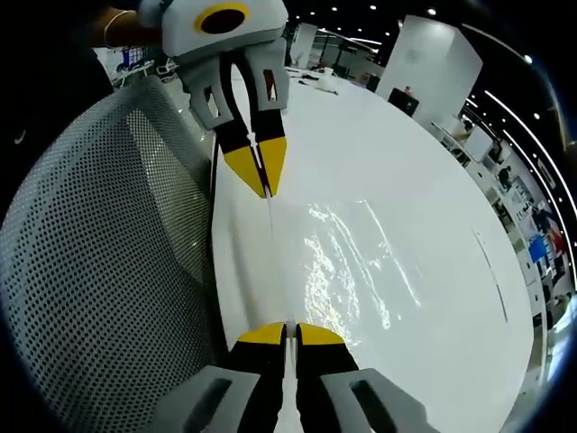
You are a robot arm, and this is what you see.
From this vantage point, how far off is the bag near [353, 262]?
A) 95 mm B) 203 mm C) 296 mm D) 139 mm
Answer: B
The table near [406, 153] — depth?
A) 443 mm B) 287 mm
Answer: A
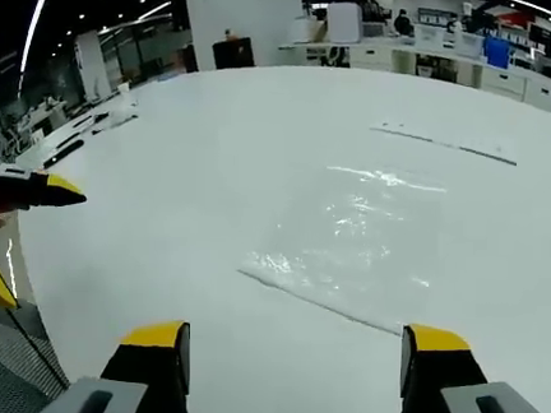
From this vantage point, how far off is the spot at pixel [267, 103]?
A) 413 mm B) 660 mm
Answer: B
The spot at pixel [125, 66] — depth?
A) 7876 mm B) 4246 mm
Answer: B
